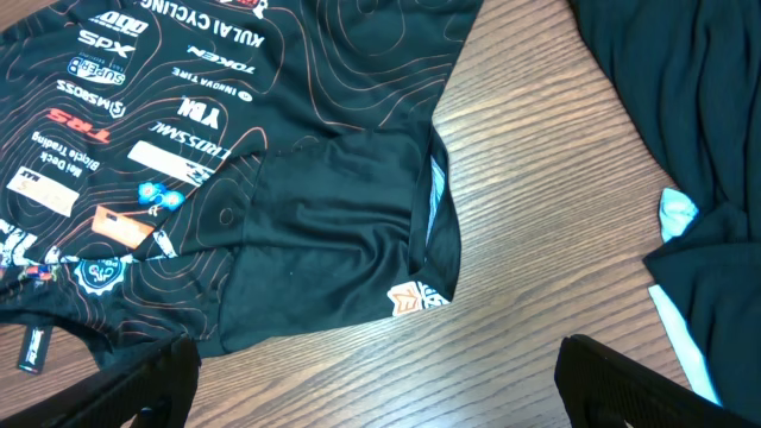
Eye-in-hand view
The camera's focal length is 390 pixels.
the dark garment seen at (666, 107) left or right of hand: right
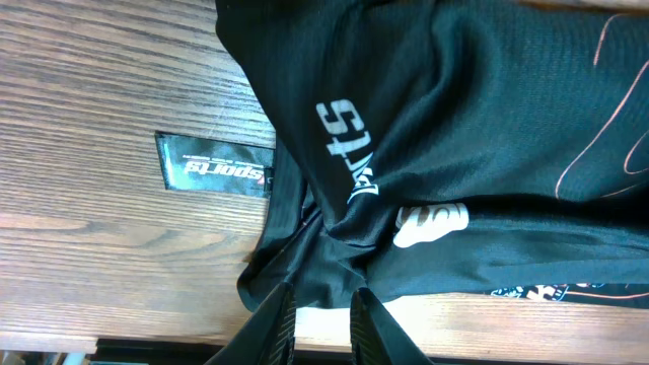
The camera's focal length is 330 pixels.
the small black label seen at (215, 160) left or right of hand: left
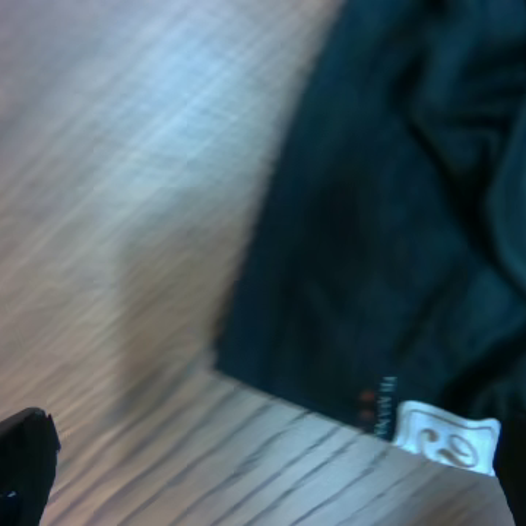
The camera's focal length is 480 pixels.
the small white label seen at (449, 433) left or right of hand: right
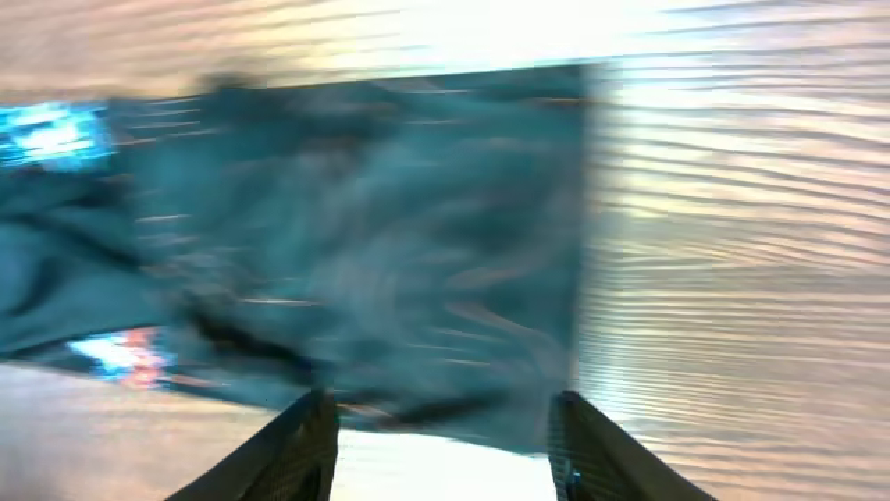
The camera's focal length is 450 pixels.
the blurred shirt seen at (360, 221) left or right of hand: left
